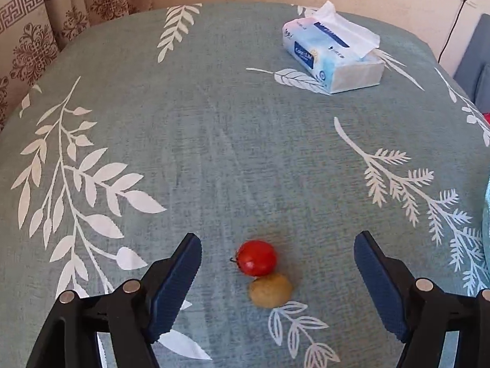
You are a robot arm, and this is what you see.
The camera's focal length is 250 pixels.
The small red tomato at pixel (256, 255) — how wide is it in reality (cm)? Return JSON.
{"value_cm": 2.8}
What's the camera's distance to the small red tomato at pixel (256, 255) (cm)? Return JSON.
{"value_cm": 15.6}
